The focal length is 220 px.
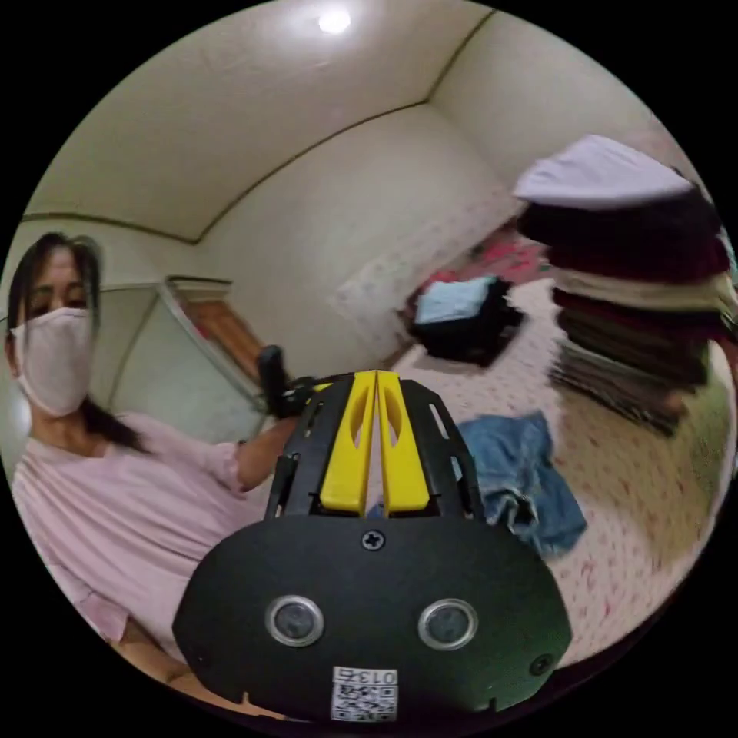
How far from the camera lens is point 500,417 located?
53.1cm

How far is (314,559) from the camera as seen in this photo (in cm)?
4.0

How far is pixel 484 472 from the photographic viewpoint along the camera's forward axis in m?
0.435

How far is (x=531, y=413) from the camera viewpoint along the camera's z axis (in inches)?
19.28

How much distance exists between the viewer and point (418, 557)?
4.1 centimetres

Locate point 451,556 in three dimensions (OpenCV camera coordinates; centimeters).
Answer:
(2.0, 4.4, 4.0)

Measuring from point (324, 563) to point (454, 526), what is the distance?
3.4 cm

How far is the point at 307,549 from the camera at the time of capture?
4.2cm

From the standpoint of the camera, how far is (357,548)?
0.043m

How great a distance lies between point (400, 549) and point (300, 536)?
0.025 m

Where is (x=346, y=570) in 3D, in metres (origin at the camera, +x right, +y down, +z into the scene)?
(-0.006, 0.045, 0.039)

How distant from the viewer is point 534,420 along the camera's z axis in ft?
1.454

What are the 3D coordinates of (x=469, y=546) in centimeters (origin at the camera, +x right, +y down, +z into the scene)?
(2.5, 4.3, 4.2)

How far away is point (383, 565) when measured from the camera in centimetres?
4.0
